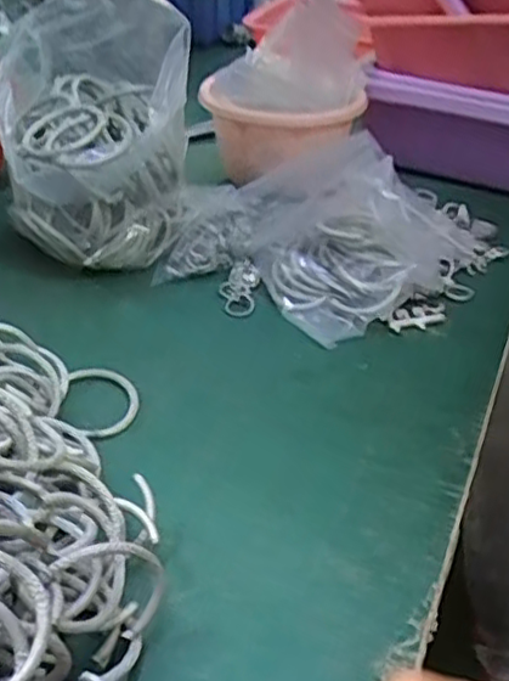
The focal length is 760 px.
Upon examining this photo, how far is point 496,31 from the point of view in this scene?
65.0 centimetres

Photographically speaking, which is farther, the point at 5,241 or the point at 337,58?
the point at 337,58

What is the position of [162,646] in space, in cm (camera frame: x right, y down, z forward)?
(-4.2, 13.8, 33.5)

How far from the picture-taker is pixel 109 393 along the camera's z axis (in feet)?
1.58

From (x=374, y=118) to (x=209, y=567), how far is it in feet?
1.75

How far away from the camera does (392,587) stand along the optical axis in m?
0.36

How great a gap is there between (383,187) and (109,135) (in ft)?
0.64

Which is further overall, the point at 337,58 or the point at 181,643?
the point at 337,58

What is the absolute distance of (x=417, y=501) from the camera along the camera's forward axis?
0.41 metres

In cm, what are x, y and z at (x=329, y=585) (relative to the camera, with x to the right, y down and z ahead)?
(3.7, 12.0, 36.3)

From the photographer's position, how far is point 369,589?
36.2 cm

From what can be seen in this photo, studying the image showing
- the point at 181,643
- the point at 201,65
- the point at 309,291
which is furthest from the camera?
the point at 201,65

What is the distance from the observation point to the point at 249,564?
373 mm

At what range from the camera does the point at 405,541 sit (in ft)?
1.27

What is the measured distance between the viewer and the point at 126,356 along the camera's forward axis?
51.3 cm

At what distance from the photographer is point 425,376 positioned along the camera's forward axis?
512 millimetres

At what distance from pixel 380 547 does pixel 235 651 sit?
98mm

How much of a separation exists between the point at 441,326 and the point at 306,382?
122 mm

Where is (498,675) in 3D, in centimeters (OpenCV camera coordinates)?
(36.1, 49.4, 107.3)

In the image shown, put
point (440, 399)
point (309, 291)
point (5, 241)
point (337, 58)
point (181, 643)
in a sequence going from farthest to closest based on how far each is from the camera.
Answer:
point (337, 58), point (5, 241), point (309, 291), point (440, 399), point (181, 643)

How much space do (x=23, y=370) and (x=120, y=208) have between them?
7.52 inches

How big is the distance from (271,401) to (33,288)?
8.65 inches

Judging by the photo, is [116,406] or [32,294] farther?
[32,294]
